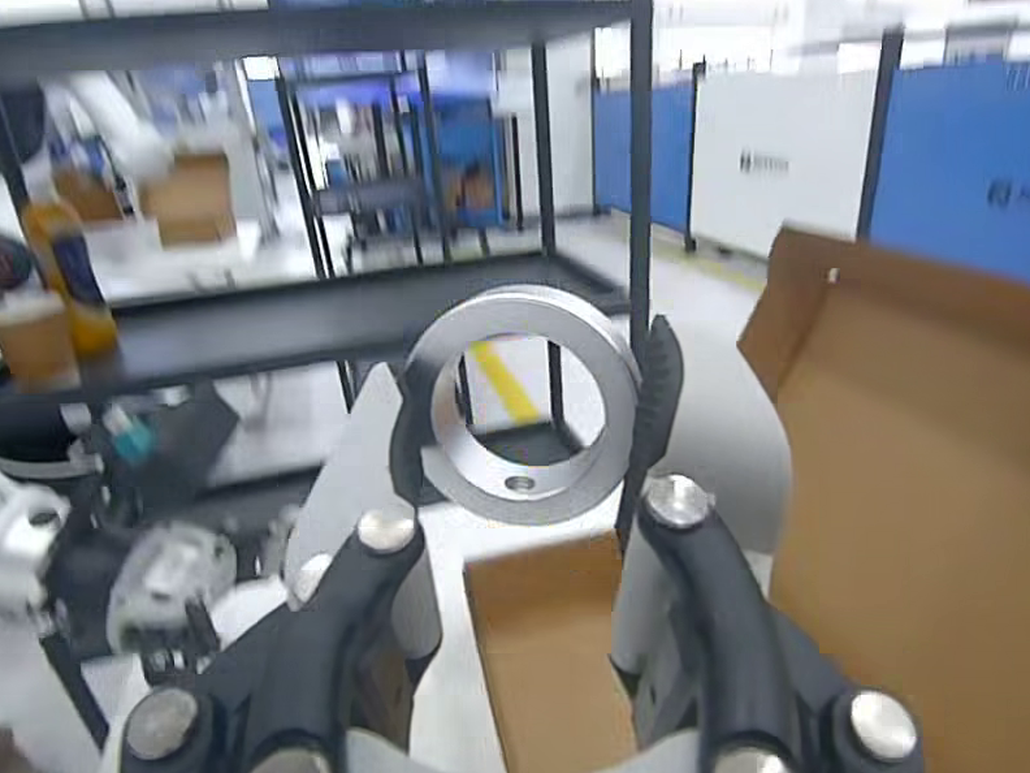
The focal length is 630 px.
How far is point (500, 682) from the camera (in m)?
0.416
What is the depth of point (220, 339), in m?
0.685
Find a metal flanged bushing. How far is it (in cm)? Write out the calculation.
Pixel: (492, 486)
Edges: (504, 522), (533, 287)
Size in pixels = √((533 - 504)² + (522 - 287)²) = 237 px
Actual size ≈ 4.9 cm
Depth = focal length · actual size / size in pixels = 630 · 4.9 / 237 = 13.0 cm
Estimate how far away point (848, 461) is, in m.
0.389
